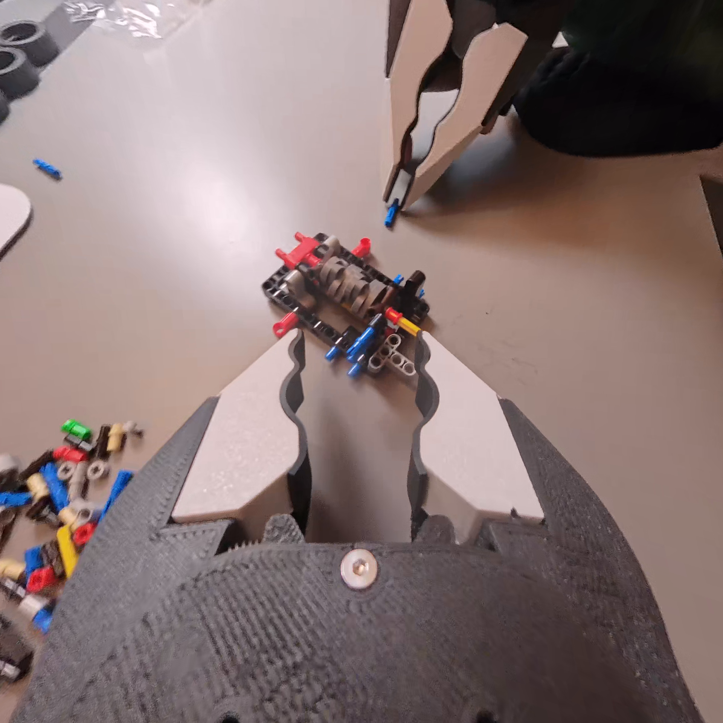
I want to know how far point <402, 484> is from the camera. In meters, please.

0.153 m

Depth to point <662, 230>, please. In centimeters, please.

22.1 cm

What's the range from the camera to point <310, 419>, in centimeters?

16.4 cm

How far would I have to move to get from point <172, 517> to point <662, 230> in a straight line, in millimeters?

329 mm

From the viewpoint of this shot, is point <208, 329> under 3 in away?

no

